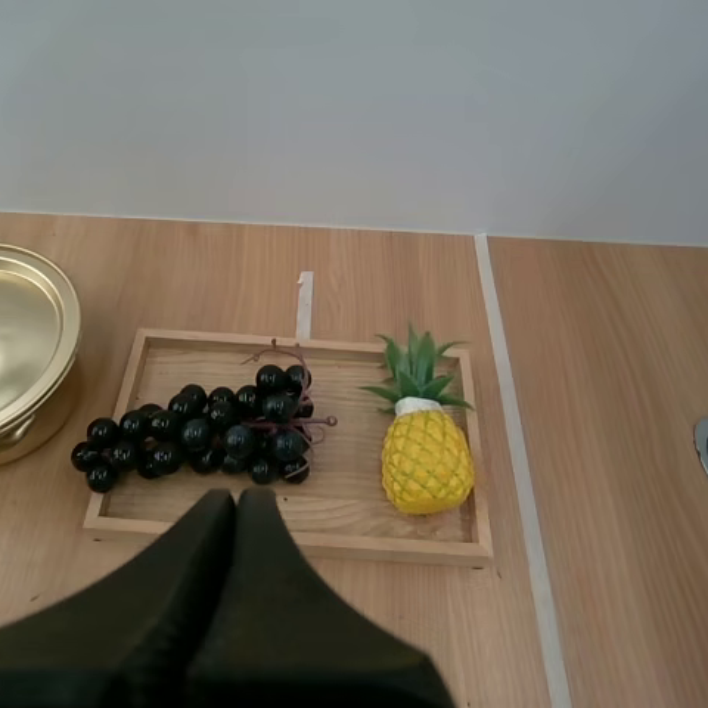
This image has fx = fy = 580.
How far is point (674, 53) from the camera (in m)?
0.396
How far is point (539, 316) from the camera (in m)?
0.495
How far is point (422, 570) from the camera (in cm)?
37.7
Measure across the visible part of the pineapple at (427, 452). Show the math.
True span ≈ 11.2 cm
Opposite edges: (407, 348), (439, 511)
Span in the image = √((439 - 407)² + (511 - 348)²) = 166 px
